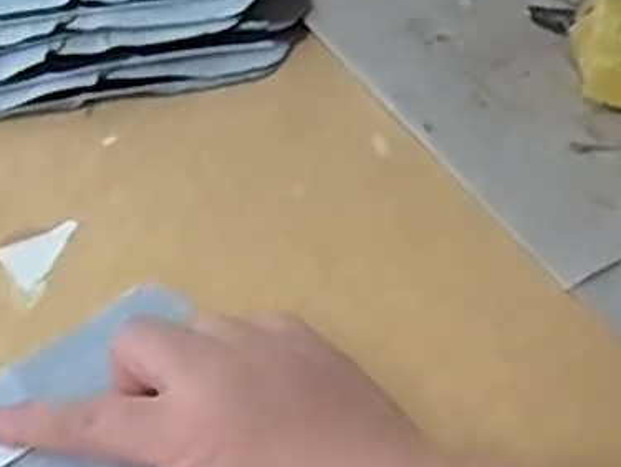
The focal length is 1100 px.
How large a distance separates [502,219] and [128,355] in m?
0.176

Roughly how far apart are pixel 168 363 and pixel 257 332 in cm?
3.5

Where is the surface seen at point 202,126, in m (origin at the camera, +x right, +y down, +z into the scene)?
(-0.049, -0.049, 0.505)

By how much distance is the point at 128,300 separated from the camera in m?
0.444

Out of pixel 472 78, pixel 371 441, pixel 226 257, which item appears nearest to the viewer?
pixel 371 441

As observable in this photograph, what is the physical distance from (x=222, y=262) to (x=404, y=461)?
0.455 ft

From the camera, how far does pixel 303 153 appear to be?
496 mm

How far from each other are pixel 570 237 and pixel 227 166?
15.1cm

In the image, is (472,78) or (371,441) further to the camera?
(472,78)

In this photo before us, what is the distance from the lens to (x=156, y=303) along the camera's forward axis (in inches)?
17.49

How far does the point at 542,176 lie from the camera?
1.604 feet

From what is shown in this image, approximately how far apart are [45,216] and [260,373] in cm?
14.3

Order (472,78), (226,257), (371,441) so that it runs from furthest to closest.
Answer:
(472,78) > (226,257) > (371,441)

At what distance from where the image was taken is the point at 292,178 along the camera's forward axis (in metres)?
0.489

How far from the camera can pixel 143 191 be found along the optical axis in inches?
18.95

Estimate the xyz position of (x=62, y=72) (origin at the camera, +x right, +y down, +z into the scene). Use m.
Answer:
(-0.113, -0.074, 0.497)

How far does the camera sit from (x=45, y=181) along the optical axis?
0.478 m

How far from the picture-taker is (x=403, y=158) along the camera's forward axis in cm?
49.4

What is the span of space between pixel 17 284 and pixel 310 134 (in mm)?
147

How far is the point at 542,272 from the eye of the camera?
0.458 meters

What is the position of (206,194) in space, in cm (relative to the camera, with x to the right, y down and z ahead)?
(-4.6, -1.7, 48.3)

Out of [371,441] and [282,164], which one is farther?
[282,164]

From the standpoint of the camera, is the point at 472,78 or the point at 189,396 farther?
the point at 472,78
